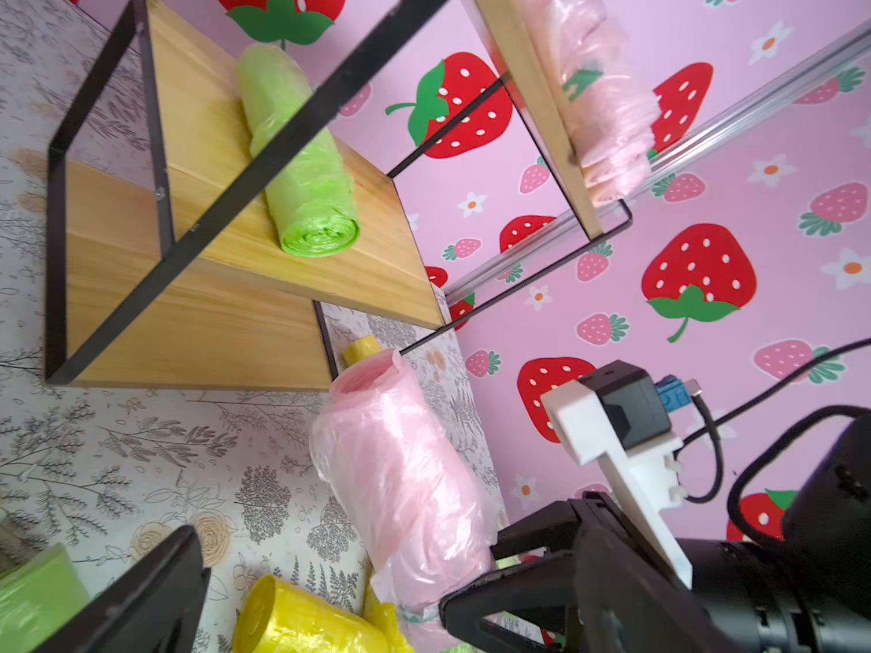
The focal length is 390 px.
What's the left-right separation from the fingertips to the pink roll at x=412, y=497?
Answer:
Right 0.7 centimetres
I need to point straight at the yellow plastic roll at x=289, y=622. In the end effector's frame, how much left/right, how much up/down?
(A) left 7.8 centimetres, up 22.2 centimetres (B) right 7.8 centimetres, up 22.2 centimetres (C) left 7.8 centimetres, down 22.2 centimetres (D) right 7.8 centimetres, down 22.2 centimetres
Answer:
(C) left 7.8 centimetres, down 22.2 centimetres
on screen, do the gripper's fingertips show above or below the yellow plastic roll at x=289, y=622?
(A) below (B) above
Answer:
(B) above
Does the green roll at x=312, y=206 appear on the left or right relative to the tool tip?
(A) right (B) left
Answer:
(B) left
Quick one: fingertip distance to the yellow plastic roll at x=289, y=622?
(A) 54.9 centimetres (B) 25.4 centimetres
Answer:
(B) 25.4 centimetres
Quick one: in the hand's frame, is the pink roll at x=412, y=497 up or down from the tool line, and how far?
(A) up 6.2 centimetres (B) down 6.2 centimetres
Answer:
(B) down 6.2 centimetres
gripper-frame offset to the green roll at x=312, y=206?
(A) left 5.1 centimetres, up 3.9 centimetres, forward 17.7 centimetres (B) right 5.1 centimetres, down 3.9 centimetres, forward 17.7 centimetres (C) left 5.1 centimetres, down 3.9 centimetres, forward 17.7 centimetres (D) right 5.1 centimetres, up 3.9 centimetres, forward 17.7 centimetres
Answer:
(A) left 5.1 centimetres, up 3.9 centimetres, forward 17.7 centimetres
